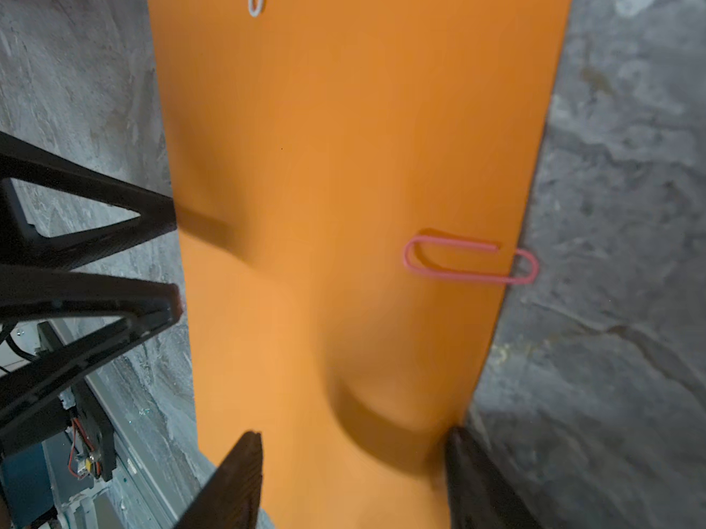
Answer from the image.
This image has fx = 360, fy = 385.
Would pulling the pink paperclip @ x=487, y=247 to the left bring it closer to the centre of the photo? yes
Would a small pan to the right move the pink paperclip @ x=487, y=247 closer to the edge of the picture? no
